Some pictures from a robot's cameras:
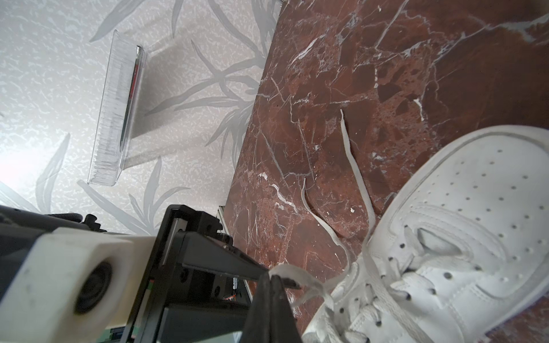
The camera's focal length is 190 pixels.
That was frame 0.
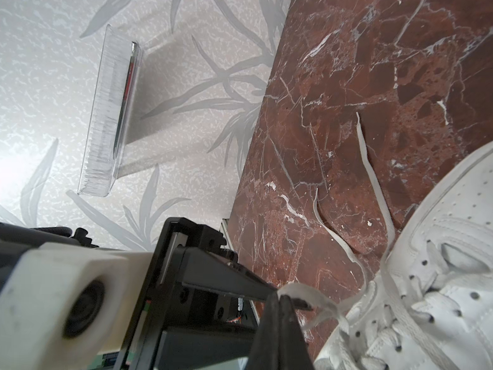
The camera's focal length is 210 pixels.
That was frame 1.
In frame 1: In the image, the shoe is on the right.
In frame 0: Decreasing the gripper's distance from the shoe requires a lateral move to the right.
